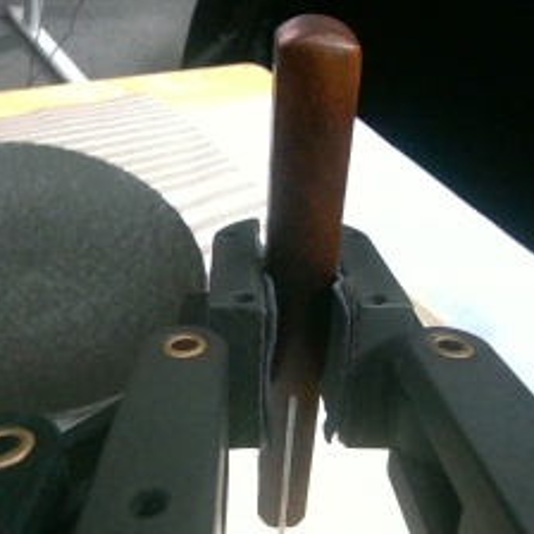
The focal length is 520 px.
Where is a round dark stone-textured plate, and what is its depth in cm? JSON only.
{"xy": [5, 261], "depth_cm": 30.8}
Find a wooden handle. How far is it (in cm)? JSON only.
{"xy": [318, 51], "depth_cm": 7.3}
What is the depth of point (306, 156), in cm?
7.9
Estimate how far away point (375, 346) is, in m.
0.078
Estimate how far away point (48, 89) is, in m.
0.503
